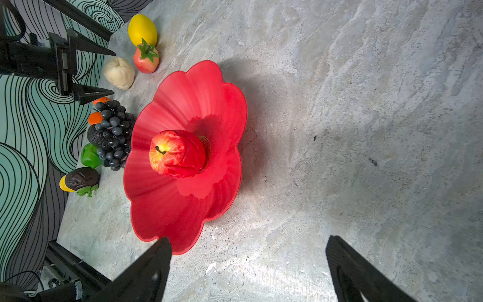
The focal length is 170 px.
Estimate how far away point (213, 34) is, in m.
0.35
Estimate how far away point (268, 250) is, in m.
0.20
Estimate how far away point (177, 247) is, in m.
0.20
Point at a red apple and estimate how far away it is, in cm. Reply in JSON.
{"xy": [176, 151], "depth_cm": 22.2}
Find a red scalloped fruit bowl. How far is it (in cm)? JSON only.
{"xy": [197, 104], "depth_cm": 29.7}
